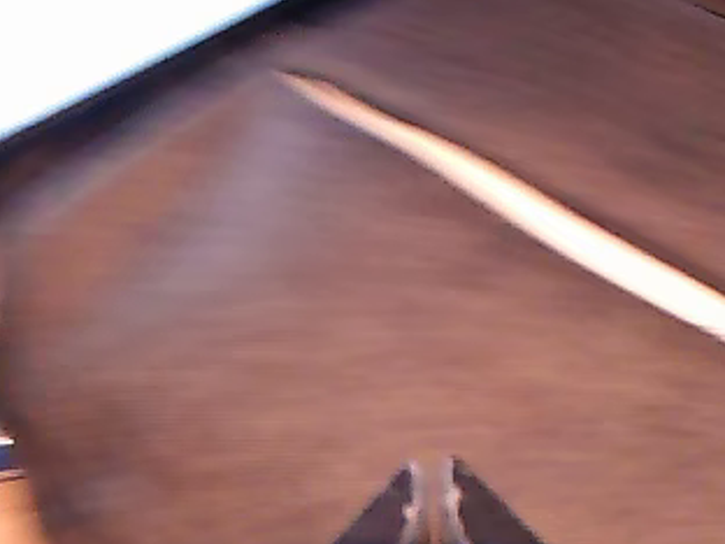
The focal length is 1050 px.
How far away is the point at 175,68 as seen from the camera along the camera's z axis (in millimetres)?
469

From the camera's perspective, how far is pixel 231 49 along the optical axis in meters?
0.477

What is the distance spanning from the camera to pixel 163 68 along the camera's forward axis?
0.464m

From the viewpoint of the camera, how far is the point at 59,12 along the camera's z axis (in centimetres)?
42.2

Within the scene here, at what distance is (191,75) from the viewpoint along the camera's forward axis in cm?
47.6

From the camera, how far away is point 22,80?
43.0 centimetres
